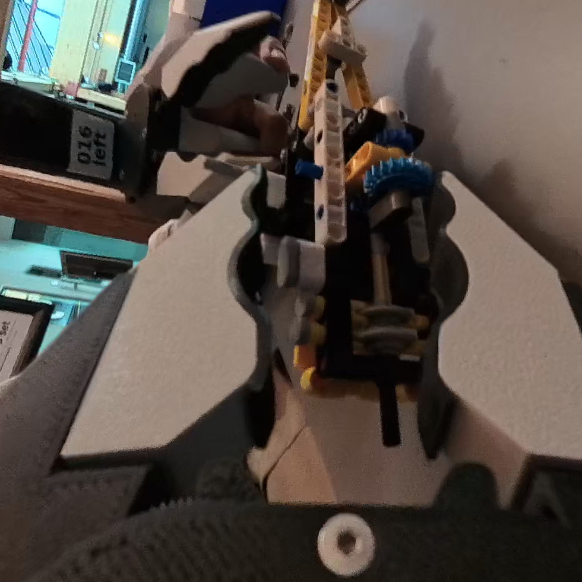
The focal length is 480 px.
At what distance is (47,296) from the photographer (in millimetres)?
5401

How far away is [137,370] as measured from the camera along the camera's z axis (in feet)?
0.26

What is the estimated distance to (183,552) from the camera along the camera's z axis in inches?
2.21

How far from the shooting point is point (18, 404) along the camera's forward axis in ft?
0.25

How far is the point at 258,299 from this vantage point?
420mm

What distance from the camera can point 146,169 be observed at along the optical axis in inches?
11.37

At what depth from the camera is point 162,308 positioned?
0.09 m

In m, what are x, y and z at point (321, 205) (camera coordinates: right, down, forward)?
(0.010, -0.029, 0.145)

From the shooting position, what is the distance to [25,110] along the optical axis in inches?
10.87

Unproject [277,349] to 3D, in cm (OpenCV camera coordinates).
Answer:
(-0.8, 3.9, 39.7)

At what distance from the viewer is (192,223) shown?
0.11 metres
